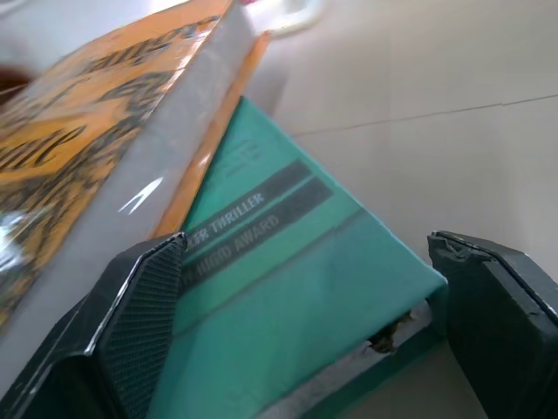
Point to a thinner book.
Answer:
(x=288, y=287)
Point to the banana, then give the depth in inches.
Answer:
Banana not found.
